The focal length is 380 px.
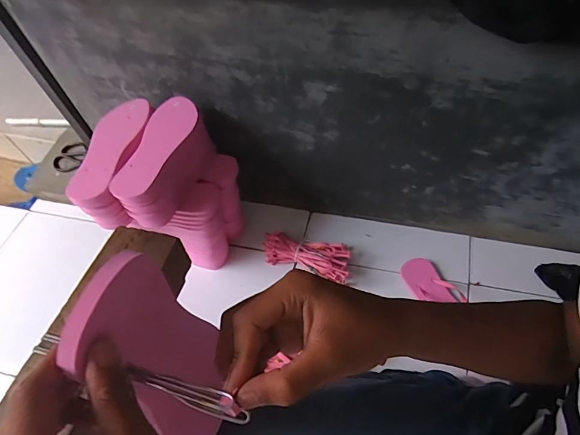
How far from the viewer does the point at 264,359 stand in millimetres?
275

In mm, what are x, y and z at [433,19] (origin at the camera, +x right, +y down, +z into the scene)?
(209, -287, 537)

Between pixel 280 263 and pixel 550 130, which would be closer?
pixel 550 130

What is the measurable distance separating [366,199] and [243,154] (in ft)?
1.002

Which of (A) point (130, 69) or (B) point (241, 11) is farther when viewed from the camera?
(A) point (130, 69)

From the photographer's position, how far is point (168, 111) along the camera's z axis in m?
0.775

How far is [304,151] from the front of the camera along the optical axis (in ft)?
2.714

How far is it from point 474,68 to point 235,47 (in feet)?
1.320

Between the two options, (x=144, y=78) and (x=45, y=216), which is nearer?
(x=144, y=78)

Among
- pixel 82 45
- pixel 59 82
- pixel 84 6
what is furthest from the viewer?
pixel 59 82

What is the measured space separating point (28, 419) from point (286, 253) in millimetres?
713

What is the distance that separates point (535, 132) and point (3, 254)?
127.6 cm

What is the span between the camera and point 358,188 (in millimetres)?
863

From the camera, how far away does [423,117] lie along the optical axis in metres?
0.667

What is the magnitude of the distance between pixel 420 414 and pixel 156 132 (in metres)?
0.645

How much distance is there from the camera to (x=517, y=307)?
1.152 ft

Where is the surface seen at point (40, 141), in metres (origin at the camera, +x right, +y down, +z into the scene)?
(-0.810, -0.247, 1.314)

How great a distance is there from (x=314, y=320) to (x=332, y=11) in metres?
0.505

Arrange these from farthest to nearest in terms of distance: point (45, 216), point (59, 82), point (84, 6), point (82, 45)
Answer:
point (45, 216)
point (59, 82)
point (82, 45)
point (84, 6)

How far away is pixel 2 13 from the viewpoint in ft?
2.596

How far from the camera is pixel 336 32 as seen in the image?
59.3 cm

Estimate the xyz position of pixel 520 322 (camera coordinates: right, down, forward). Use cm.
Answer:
(20.6, 9.4, 32.4)

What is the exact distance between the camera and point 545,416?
1.305 ft
